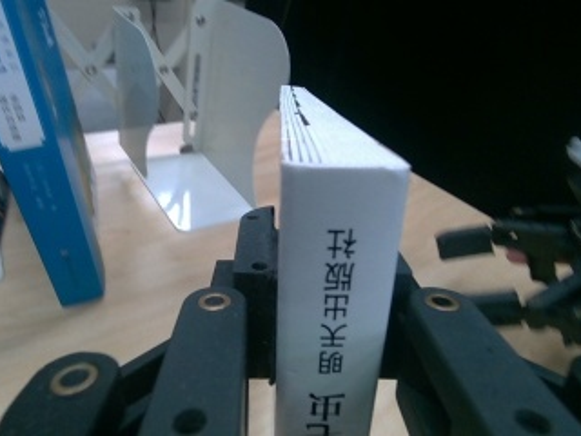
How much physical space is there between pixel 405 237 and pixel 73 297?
0.320m

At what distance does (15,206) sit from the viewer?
32.3 centimetres

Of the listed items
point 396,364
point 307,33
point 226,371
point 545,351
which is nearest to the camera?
point 226,371

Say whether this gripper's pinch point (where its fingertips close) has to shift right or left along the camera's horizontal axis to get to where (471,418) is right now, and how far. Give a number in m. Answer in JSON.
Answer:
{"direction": "right", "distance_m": 0.020}

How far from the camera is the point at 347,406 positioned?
0.076m

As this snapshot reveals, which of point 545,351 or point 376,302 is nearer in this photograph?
point 376,302

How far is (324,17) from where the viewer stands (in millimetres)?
1476

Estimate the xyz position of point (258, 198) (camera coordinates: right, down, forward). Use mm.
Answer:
(-35, -21, 424)

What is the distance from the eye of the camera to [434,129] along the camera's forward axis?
1.224 meters

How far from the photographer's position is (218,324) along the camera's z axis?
6.6 cm

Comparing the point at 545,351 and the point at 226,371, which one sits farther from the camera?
the point at 545,351

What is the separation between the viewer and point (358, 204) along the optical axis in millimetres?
61

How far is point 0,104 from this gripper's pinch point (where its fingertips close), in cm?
15.6

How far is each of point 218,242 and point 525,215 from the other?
0.251 metres

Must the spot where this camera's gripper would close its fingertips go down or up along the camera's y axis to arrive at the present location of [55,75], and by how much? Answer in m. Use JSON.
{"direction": "up", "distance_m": 0.095}

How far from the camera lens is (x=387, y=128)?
138.6 centimetres

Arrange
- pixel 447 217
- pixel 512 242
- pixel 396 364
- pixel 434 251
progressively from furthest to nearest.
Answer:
1. pixel 447 217
2. pixel 434 251
3. pixel 512 242
4. pixel 396 364

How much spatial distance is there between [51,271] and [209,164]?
24.2 centimetres

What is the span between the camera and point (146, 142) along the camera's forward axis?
13.55 inches

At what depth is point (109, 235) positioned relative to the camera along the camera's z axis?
32.2 centimetres

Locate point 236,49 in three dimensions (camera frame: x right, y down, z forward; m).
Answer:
(-0.050, -0.157, 0.364)

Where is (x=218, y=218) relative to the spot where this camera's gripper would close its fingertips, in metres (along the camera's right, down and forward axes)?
(-0.072, -0.006, 0.261)

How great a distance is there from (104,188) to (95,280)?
148 mm

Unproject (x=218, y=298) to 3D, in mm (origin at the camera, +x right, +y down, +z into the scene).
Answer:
(-14, 15, 74)

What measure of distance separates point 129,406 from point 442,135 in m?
1.271

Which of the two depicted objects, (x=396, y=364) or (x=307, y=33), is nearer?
(x=396, y=364)

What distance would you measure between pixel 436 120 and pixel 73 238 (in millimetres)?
1180
